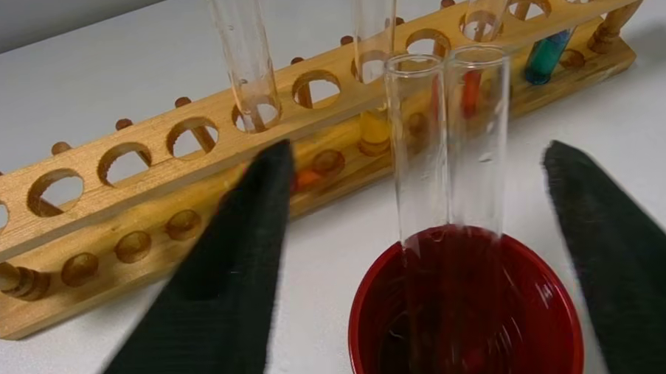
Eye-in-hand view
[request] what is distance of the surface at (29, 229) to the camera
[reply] 202 mm
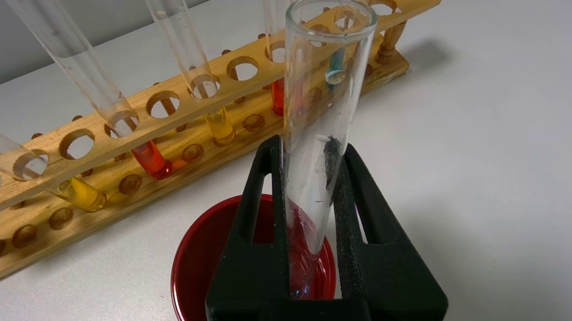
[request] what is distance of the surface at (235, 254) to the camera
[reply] 80 mm
